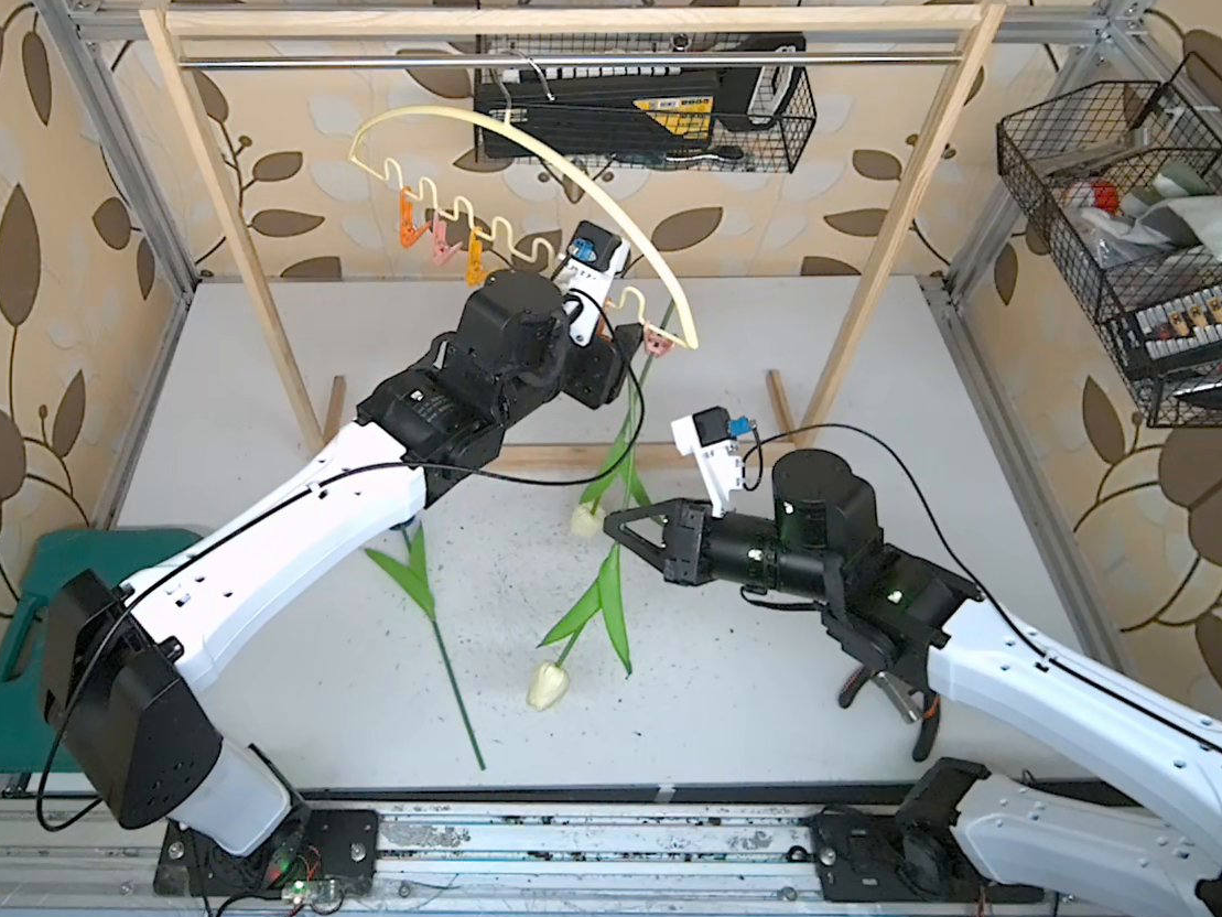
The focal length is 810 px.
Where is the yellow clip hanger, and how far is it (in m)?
(417, 201), 0.796 m
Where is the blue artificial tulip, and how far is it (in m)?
(412, 571), 0.925 m
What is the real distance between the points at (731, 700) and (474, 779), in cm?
27.6
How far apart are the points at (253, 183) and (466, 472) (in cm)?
74.4
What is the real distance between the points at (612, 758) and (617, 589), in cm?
21.6
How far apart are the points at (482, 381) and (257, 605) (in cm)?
20.1
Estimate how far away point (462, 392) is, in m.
0.575
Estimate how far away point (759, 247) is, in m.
1.218
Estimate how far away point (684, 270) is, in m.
1.236
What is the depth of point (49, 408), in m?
0.937
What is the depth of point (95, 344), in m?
1.028
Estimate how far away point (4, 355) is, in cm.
86.7
